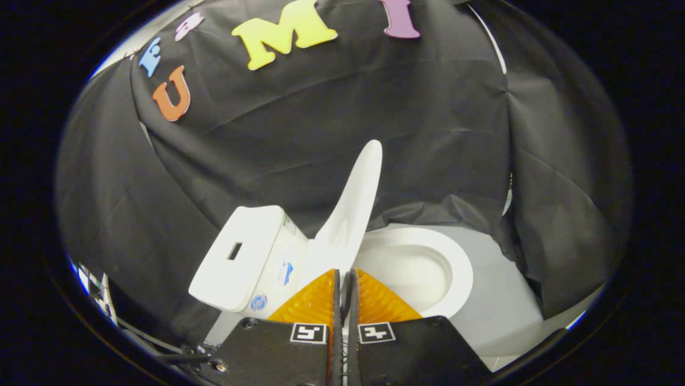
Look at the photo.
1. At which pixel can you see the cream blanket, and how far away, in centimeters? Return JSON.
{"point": null, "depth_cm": null}
2. Give me the depth of pixel (235, 175). In centimeters, please. A rough figure will do. Return JSON.
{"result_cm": 109}
3. what is distance of pixel (393, 59) to the camera
In centimeters, please. A rough figure will do. Return JSON.
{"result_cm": 59}
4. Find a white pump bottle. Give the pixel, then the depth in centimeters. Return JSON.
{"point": null, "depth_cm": null}
5. Figure out whether pixel (417, 77) or the tank is nearer the camera. Return JSON.
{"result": "tank"}
